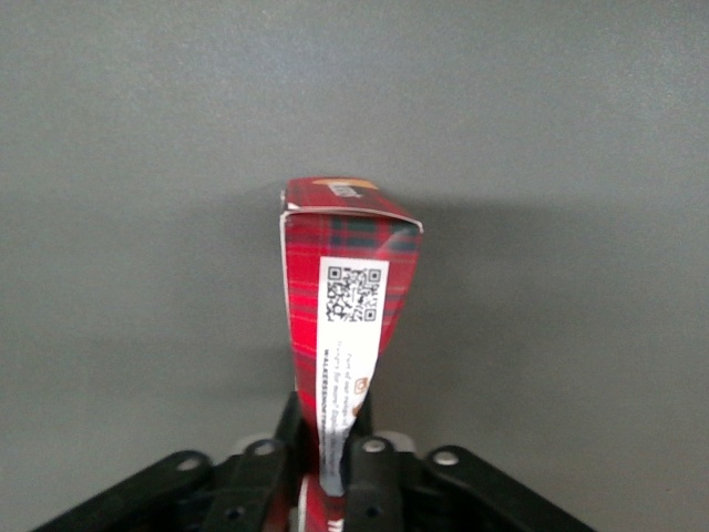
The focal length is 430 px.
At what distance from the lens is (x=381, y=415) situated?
0.252 meters

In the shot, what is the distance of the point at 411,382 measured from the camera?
0.246 m

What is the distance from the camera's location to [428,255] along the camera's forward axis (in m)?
0.225

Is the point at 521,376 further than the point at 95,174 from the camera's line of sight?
Yes

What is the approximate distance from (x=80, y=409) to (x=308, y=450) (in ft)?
0.594

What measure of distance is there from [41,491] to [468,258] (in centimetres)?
28.6

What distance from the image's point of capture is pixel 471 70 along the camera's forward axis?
0.199 metres

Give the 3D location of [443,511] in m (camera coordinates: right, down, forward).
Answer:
(0.021, 0.059, 0.104)

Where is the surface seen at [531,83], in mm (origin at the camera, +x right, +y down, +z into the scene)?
(82, -89, 202)

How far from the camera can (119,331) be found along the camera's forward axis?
23.0 centimetres

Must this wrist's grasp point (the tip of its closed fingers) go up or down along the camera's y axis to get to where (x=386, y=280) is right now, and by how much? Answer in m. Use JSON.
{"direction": "up", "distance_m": 0.050}

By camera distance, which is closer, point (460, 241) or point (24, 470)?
point (460, 241)

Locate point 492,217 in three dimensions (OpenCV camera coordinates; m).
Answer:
(0.069, -0.028, 0.220)

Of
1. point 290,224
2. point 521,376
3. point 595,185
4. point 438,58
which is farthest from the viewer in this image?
point 521,376

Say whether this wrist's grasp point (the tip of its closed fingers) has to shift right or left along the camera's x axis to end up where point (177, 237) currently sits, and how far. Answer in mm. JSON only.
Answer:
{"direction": "left", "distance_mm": 79}

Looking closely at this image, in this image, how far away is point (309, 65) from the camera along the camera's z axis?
0.196 m

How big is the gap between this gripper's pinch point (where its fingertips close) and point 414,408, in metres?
0.103

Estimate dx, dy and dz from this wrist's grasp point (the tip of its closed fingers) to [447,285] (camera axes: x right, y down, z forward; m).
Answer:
(0.060, -0.045, 0.066)

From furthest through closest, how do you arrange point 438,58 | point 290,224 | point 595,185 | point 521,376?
point 521,376, point 595,185, point 438,58, point 290,224

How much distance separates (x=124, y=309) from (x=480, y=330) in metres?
0.192

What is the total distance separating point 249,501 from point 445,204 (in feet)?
0.545

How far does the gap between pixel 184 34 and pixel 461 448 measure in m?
0.200

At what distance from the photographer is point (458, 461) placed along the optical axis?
106mm

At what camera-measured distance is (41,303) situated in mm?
224

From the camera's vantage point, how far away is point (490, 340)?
240 mm

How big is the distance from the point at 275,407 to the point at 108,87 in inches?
7.22
